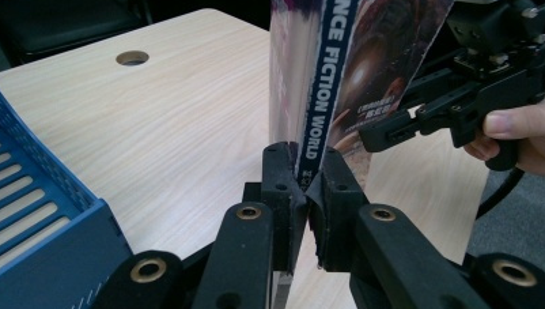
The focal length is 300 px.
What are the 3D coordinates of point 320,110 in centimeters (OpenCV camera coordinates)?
(1.2, -1.1, 7.5)

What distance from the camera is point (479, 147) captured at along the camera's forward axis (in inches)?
9.43

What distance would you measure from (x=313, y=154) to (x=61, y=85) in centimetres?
45.4

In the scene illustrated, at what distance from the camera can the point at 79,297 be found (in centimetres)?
20.1

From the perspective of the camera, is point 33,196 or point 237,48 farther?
point 237,48

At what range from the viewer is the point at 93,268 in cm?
19.9

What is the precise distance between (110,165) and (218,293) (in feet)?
1.03

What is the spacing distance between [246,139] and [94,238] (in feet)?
0.69

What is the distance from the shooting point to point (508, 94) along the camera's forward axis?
0.20 meters

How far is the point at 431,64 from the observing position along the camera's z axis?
0.26 m

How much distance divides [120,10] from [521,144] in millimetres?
1251

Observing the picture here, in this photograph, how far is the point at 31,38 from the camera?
0.88 meters

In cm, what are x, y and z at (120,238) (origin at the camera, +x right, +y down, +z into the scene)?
(-10.6, 5.9, 20.6)

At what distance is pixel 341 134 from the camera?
0.723 ft

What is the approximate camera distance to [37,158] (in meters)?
0.28

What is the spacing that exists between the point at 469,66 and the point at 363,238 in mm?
215

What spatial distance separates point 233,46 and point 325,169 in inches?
19.17

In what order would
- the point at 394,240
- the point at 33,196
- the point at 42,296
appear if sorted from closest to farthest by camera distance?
the point at 394,240 < the point at 42,296 < the point at 33,196

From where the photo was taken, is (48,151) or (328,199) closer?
(328,199)

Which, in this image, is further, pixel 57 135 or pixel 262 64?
pixel 262 64

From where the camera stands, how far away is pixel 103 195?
290 millimetres

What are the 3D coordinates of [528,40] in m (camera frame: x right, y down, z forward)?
(0.168, -0.075, 0.191)

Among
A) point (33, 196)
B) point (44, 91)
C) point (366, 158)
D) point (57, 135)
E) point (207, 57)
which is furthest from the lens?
point (207, 57)
